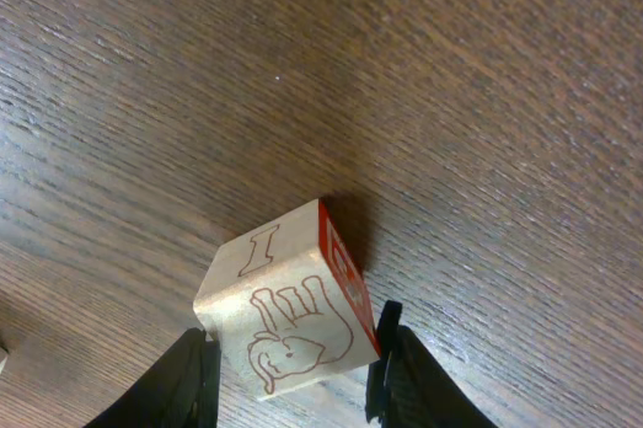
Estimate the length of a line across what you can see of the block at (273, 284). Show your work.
True size ≈ 3.9 cm
Endpoints: (249, 233), (319, 379)
Size in the image = √((319 − 249)² + (379 − 233)²) = 162 px
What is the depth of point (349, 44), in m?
0.090
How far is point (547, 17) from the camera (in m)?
0.084
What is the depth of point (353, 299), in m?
0.087
